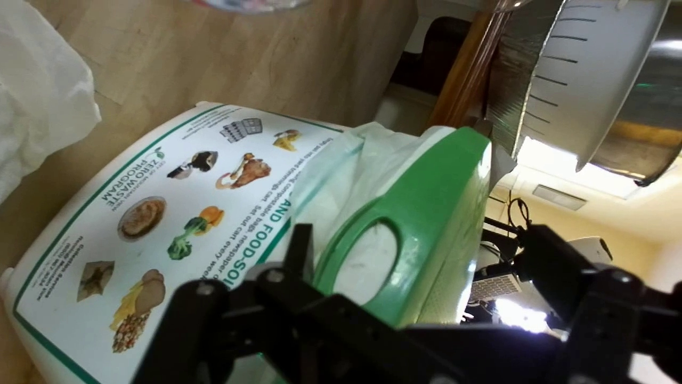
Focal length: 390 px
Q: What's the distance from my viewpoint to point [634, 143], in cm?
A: About 50.5 cm
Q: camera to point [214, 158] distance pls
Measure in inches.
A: About 9.6 in
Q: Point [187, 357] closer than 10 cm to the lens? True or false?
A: True
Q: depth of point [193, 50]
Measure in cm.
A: About 28.4 cm
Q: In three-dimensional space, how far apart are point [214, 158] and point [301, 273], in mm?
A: About 145 mm
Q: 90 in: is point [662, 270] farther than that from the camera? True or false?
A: True
